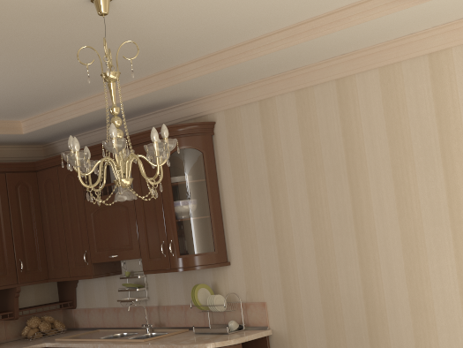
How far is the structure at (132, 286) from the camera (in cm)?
622.2
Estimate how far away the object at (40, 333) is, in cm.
663.2
